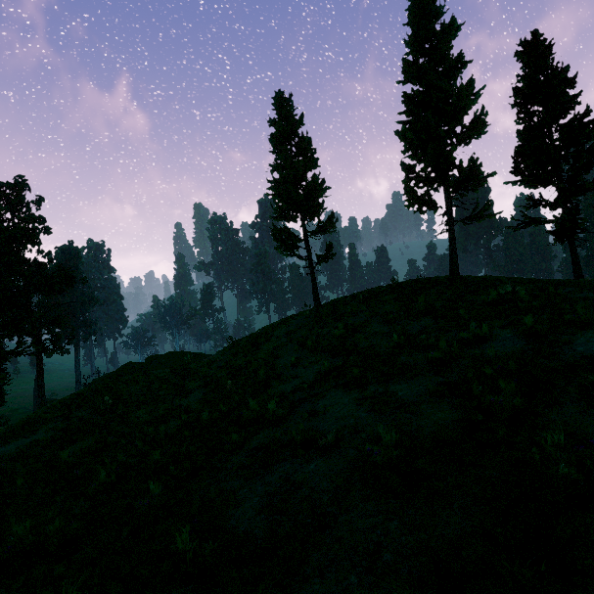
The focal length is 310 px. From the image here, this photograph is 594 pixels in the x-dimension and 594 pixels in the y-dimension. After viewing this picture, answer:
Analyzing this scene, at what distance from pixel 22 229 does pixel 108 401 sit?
1234 inches

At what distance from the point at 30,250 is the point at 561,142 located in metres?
50.8

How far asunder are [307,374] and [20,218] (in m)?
40.5

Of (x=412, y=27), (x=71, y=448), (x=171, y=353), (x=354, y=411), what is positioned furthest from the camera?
(x=171, y=353)

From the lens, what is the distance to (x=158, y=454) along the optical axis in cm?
749

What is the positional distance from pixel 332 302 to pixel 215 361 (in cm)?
831

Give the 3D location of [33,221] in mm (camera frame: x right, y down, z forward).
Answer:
(-30390, -8728, 36277)

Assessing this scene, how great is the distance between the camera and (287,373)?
42.2 feet

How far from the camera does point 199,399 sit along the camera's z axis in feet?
50.2

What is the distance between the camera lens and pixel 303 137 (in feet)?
76.4

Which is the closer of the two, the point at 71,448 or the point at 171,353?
the point at 71,448

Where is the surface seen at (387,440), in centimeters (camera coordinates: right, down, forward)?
(116, 185, 406)

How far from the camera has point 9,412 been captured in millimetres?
63205

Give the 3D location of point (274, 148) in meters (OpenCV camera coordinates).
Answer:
(-1.63, -10.93, 22.78)

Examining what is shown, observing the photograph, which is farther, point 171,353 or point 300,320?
point 171,353

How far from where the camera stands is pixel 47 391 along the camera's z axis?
78.1 meters

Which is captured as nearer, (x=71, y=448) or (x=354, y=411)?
(x=354, y=411)

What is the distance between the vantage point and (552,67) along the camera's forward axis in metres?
18.5

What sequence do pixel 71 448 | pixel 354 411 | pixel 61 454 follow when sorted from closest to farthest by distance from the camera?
pixel 354 411, pixel 61 454, pixel 71 448

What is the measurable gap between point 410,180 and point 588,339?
45.0ft

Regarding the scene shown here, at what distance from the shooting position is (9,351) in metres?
41.2

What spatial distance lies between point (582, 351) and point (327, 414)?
482 centimetres

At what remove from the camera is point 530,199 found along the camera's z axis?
21.1m
